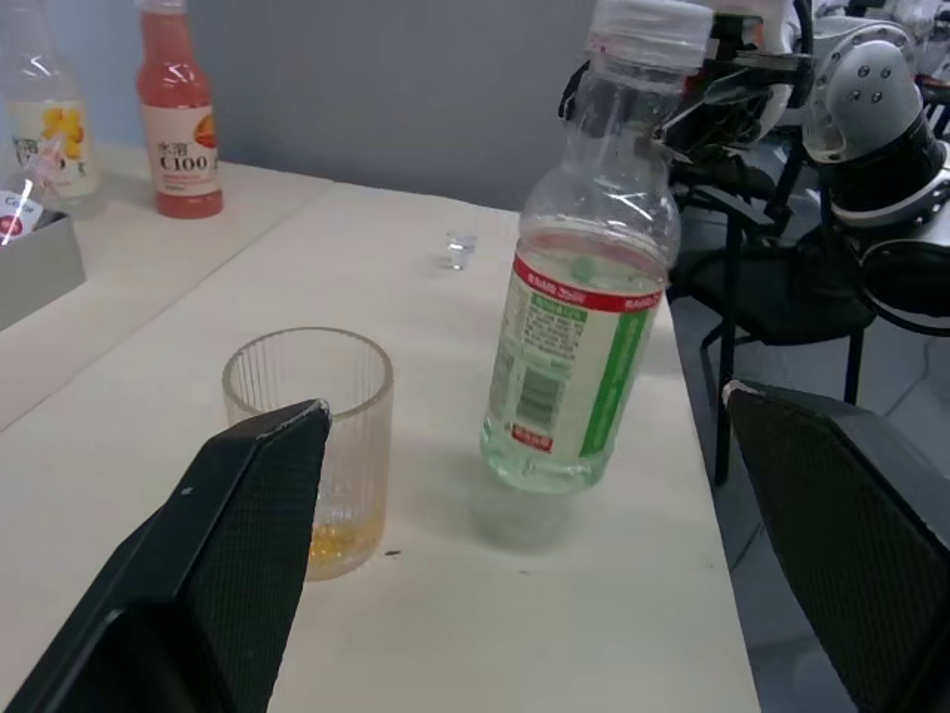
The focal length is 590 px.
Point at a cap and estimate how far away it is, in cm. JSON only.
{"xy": [655, 33], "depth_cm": 19.4}
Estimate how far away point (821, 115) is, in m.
0.32
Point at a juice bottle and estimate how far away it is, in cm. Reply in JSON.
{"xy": [172, 82], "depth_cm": 52.5}
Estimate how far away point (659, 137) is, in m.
0.21
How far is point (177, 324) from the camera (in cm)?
42.2
